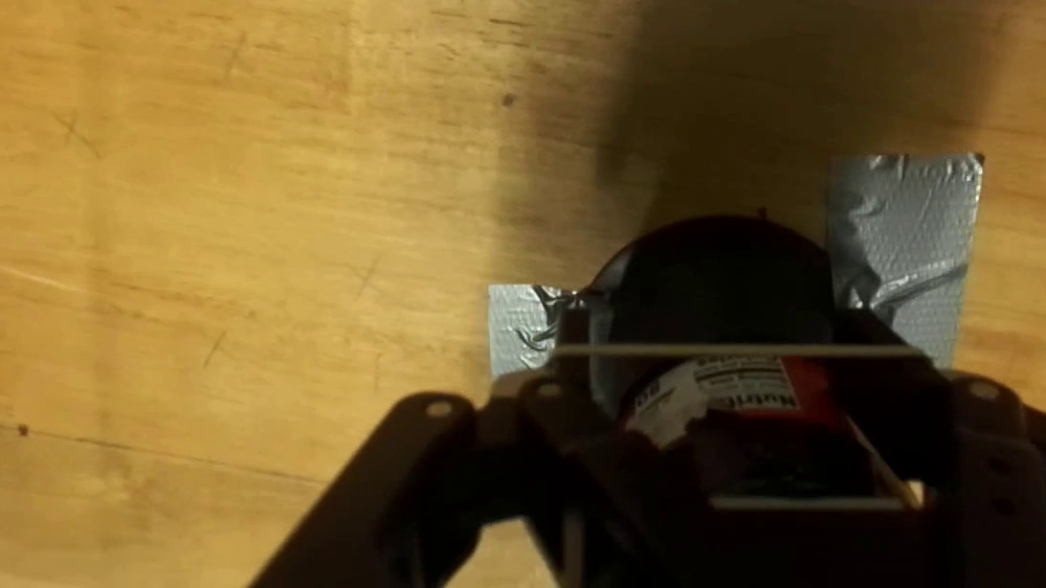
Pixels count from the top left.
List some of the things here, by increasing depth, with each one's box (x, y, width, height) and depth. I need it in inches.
1. silver duct tape piece: [828, 154, 155, 214], 9.4 in
2. silver duct tape piece: [489, 284, 86, 95], 10.1 in

